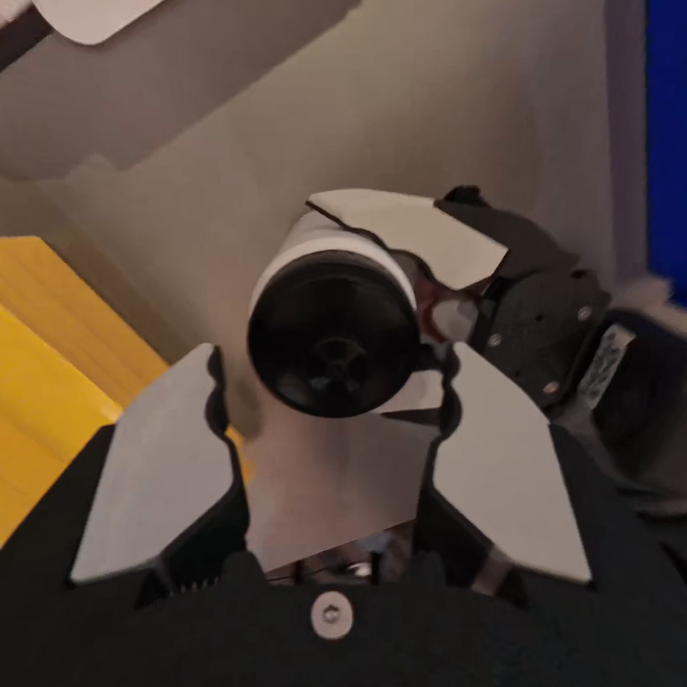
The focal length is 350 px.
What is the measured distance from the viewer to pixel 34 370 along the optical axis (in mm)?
351

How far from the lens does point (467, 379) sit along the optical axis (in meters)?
0.10

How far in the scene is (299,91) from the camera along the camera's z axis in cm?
27.5

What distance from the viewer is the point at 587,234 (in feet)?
1.07

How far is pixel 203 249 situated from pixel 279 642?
1.044 ft

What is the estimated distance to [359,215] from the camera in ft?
0.53

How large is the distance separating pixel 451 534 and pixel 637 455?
0.279 feet

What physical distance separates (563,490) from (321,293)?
3.33 inches

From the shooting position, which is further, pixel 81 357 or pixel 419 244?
pixel 81 357

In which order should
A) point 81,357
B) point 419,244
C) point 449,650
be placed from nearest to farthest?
1. point 449,650
2. point 419,244
3. point 81,357

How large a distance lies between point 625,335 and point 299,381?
13.2 centimetres

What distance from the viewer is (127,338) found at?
0.32m

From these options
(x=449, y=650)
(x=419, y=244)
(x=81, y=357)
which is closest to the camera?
(x=449, y=650)

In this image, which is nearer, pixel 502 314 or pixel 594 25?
pixel 502 314

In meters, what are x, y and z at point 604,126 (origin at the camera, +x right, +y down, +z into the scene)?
(0.204, -0.168, 0.295)

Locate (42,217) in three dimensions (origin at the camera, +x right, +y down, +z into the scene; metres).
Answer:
(-0.250, -0.103, 0.298)

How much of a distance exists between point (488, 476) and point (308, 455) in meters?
0.37

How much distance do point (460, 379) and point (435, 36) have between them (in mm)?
280

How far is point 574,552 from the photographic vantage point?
0.06 metres

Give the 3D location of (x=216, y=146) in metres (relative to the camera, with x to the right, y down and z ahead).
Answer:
(-0.099, -0.151, 0.285)

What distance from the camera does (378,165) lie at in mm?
297

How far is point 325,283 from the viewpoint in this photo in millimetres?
118
